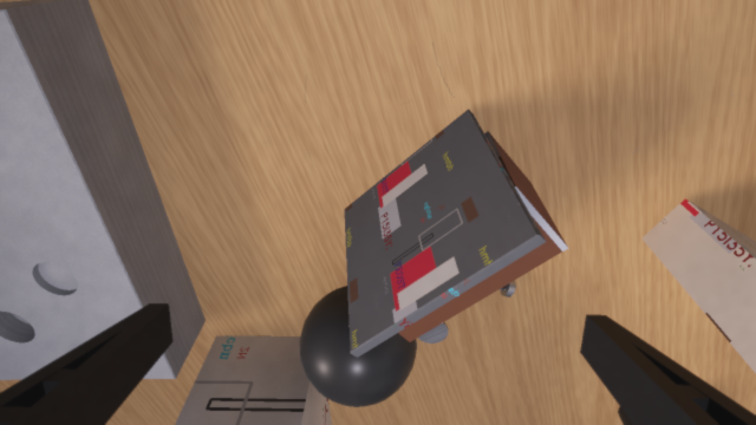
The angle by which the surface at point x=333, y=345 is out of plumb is 40 deg.
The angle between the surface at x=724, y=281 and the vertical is 0 deg.
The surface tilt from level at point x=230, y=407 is 90 deg.
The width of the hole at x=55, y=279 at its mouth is 0.7 in.
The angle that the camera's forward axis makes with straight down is 31 deg.
